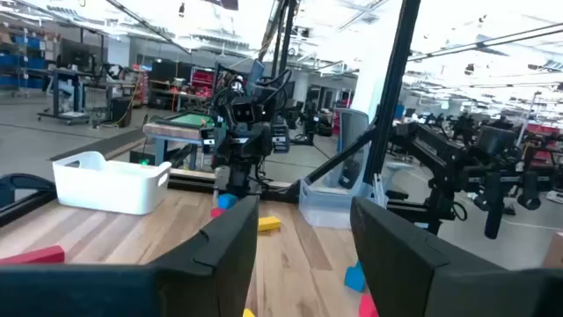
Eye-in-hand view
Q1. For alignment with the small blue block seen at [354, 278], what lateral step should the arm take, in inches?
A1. Right: 3.9in

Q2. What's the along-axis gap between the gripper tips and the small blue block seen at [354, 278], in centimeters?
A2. 25.3cm

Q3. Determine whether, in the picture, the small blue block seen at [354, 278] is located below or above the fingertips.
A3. Below

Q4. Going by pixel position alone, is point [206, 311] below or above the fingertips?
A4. Below

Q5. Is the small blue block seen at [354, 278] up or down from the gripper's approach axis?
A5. Down

